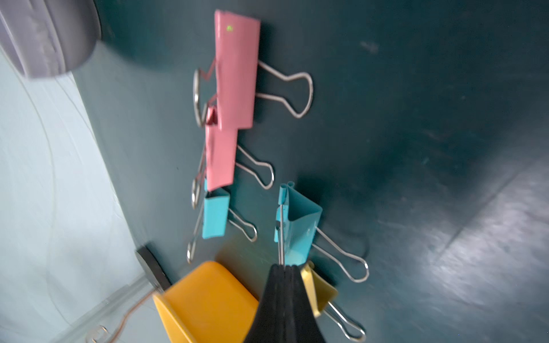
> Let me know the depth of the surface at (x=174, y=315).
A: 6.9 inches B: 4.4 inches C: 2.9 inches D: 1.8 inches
A
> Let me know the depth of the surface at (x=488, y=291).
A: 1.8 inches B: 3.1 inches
B
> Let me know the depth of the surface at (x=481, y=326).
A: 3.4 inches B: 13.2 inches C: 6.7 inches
A
